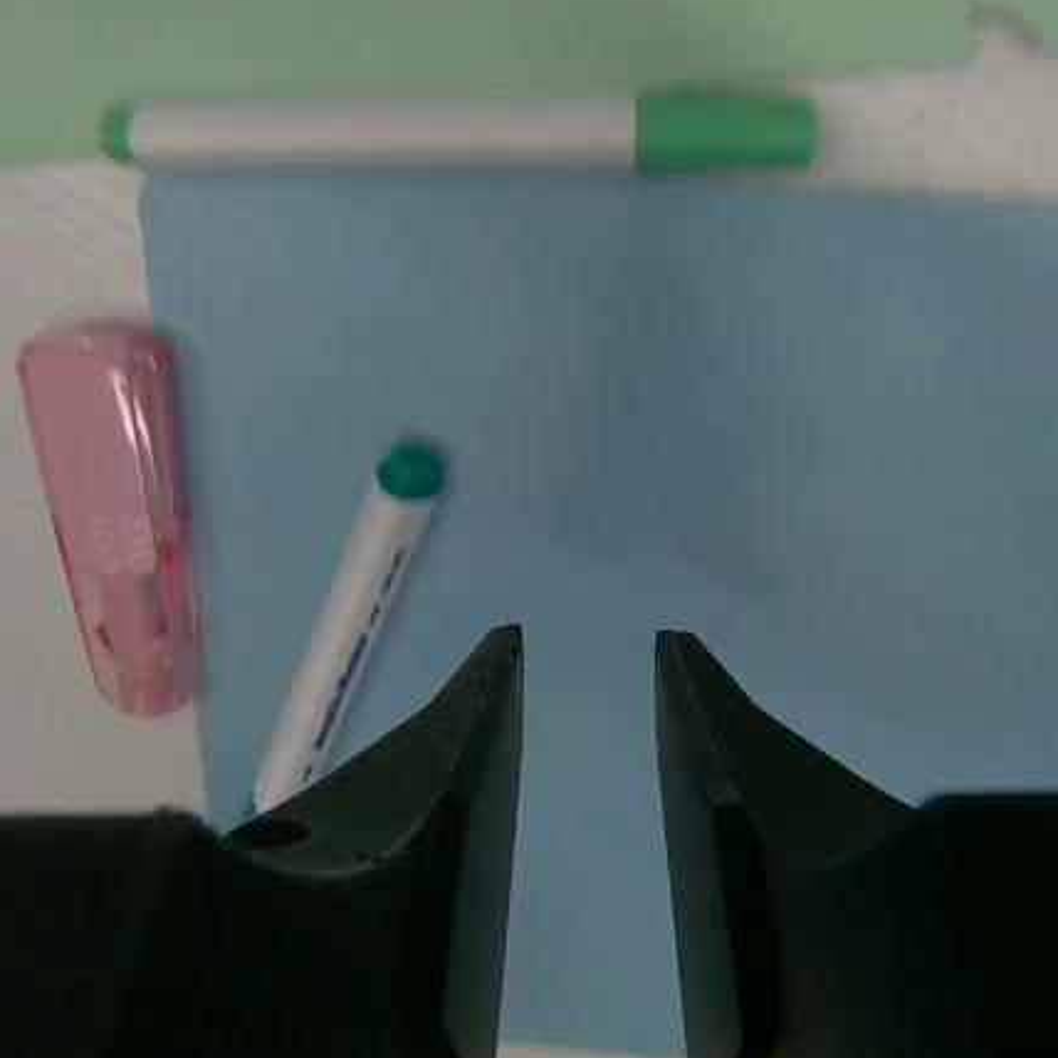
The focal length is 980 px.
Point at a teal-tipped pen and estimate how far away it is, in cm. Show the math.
Pixel: (347, 619)
Edge pixels: (320, 618), (377, 642)
Size in the image = sqrt((377 - 320)^2 + (642 - 618)^2) = 62 px
Physical size: about 1.3 cm
Distance = focal length * physical size / size in the image = 980 * 1.3 / 62 = 20.5 cm
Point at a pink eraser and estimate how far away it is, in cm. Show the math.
Pixel: (110, 515)
Edge pixels: (86, 325), (169, 711)
Size in the image = sqrt((169 - 86)^2 + (711 - 325)^2) = 395 px
Physical size: about 8.4 cm
Distance = focal length * physical size / size in the image = 980 * 8.4 / 395 = 20.8 cm
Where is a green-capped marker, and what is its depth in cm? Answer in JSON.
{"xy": [465, 132], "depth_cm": 17.2}
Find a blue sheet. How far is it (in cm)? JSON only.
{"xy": [910, 446], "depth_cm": 18.8}
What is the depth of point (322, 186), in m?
0.177
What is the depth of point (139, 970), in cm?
3.3
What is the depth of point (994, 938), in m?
0.033
